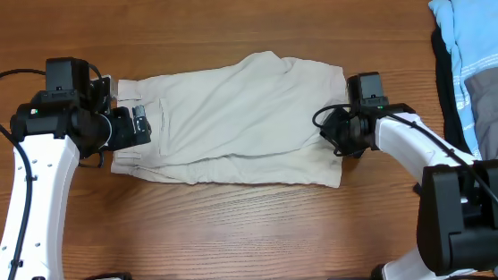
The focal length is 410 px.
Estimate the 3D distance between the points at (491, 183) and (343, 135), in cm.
35.7
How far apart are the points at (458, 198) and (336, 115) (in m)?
0.40
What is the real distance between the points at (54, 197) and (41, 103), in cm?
13.4
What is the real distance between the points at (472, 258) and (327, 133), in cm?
40.8
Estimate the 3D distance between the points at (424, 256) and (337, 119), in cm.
38.4
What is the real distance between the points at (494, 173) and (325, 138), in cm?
40.6
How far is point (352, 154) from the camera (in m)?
0.84
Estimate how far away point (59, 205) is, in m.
0.46
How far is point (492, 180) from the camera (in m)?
0.46
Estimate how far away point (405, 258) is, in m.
0.61
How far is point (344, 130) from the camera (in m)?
0.80
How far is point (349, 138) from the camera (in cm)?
79.3
